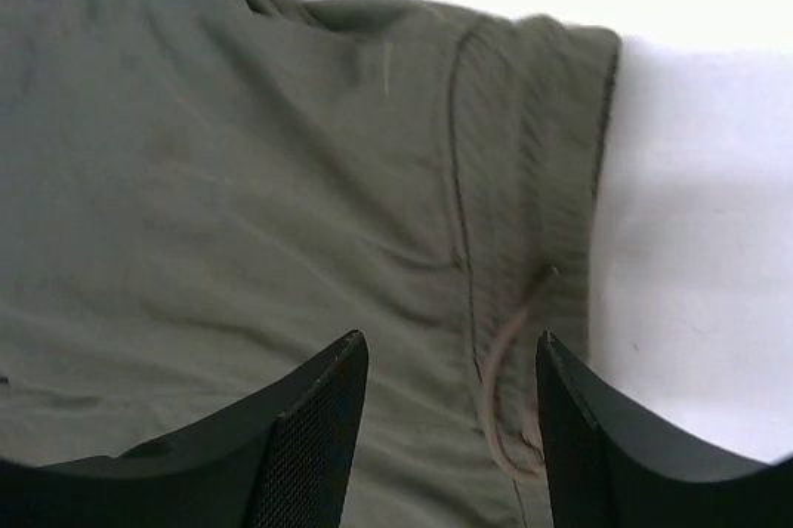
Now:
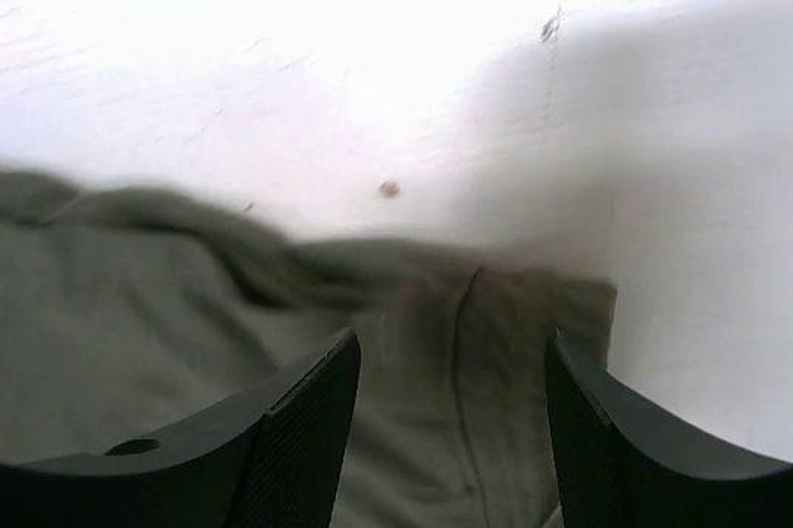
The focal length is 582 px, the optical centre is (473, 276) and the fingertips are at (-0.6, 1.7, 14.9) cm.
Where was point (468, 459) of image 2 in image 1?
[458, 222]
